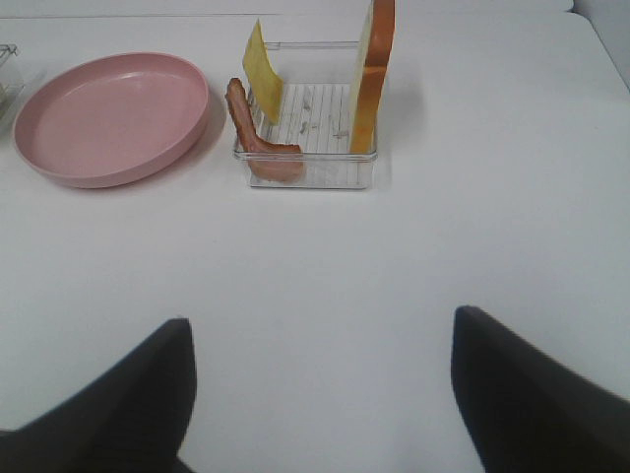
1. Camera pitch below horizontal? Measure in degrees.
52
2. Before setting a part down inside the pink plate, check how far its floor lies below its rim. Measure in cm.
2.4
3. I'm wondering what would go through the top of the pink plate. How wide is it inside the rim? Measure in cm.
19.7
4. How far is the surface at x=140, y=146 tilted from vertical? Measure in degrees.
89
